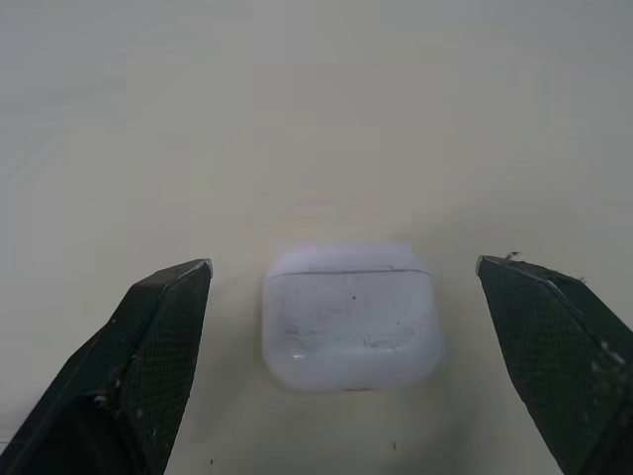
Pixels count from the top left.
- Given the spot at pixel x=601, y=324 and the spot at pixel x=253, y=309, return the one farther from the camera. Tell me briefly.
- Farther: the spot at pixel x=253, y=309
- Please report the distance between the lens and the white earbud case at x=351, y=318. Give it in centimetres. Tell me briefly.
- Somewhere near 10.5cm.
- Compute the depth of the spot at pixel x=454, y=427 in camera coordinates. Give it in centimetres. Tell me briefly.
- Around 10.1cm.
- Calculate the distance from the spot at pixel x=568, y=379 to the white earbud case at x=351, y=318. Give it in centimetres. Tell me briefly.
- Roughly 5.1cm.
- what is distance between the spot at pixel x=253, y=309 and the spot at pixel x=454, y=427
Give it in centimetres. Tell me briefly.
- Roughly 6.4cm in a straight line.
